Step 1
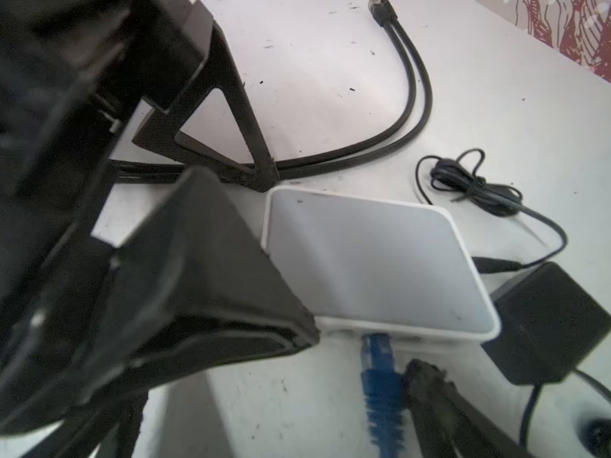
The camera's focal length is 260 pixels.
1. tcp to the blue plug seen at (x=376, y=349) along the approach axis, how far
The forward distance from the fingertips along the gripper's axis to the blue plug seen at (x=376, y=349) is 1.2 centimeters.
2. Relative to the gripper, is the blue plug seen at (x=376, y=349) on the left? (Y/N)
N
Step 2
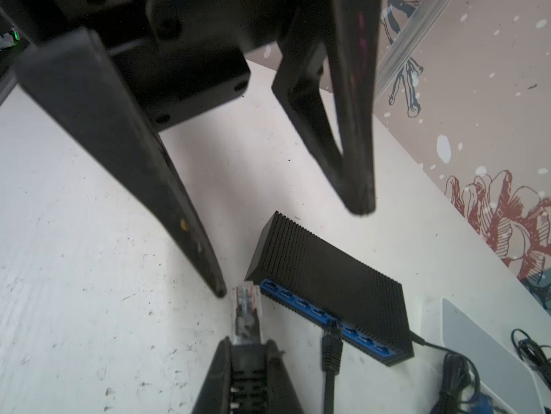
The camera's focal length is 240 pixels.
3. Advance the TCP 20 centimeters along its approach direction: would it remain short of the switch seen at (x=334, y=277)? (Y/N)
N
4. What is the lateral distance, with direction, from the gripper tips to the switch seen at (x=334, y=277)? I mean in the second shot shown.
The side offset from the fingertips to the switch seen at (x=334, y=277) works out to 7.7 centimeters right.
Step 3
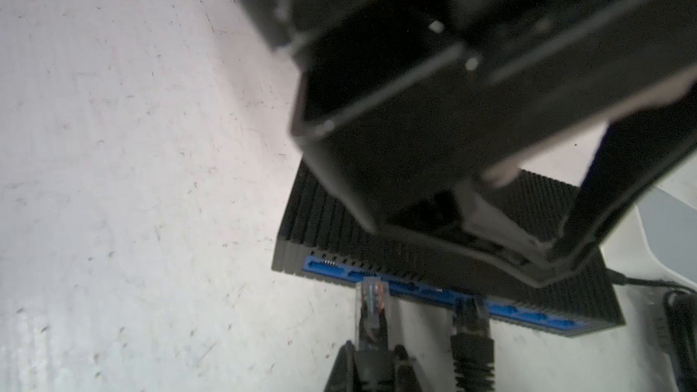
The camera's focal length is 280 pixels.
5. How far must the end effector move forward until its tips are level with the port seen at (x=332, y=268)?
The port seen at (x=332, y=268) lies ahead of the gripper tips, along the gripper axis, by 1.8 centimeters.
